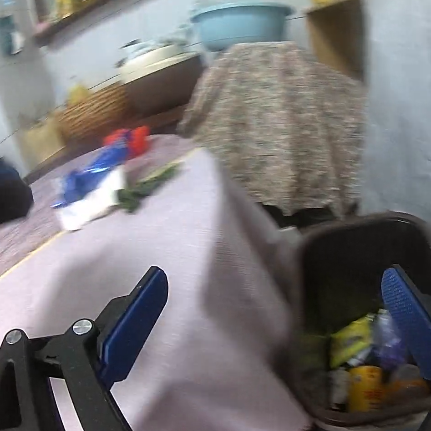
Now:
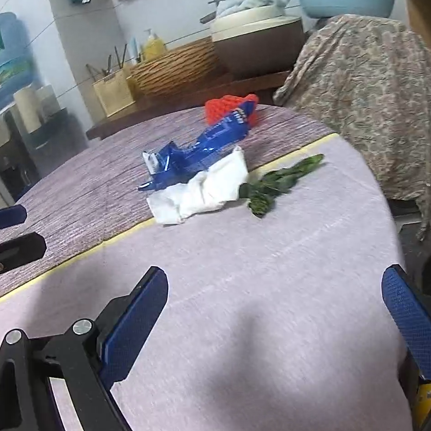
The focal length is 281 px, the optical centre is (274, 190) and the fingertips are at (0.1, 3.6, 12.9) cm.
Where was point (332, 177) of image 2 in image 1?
[186, 178]
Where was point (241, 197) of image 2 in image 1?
[120, 202]
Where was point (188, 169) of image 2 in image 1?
[87, 187]
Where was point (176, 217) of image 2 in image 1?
[78, 224]
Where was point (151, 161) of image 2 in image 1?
[61, 184]
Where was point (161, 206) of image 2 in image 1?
[67, 217]
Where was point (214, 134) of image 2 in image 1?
[104, 158]
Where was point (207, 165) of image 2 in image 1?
[99, 181]
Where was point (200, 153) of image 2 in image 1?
[95, 173]
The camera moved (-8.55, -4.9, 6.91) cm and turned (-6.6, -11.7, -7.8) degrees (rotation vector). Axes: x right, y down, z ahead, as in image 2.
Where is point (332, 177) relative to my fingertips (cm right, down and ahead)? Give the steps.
Match in image 1: (186, 178)
Lens distortion: small
Corrected for the turn = (186, 178) rotated by (6.6, 11.7, 7.8) degrees = (250, 139)
Shift in x = 250 − 332 = -82 px
Pixels from centre = 250 − 274 = -24 px
Depth = (focal length × move right − pixels from centre × move ahead) ÷ shift = (281 × (-8.55) − (-24) × 6.91) ÷ (-82) = (-2402.55 − (-165.84)) ÷ (-82) = -2236.71 ÷ (-82) = 27.3 cm
Right of the camera = (x − centre x) × depth ÷ focal length = (332 − 274) × 27.3 ÷ 281 = 5.6 cm
Down from the camera = (y − centre y) × depth ÷ focal length = (177 − 190) × 27.3 ÷ 281 = -1.3 cm
Offset = (right, down, depth) − fingertips = (5.6, -1.3, 27.3) − (0.1, 3.6, 12.9) = (5.5, -4.9, 14.4) cm
Is that point where the fingertips would close? no
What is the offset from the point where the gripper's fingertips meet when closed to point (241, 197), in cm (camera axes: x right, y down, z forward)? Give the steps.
Match in image 1: (120, 202)
Lens distortion: too large to triangulate
Depth by eye ≈ 25.6 cm
Right of the camera = (x − centre x) × depth ÷ focal length = (241 − 274) × 25.6 ÷ 281 = -3.0 cm
Down from the camera = (y − centre y) × depth ÷ focal length = (197 − 190) × 25.6 ÷ 281 = 0.6 cm
Offset = (right, down, depth) − fingertips = (-3.0, 0.6, 25.6) − (0.1, 3.6, 12.9) = (-3.1, -3.0, 12.7) cm
Is that point where the fingertips would close? no
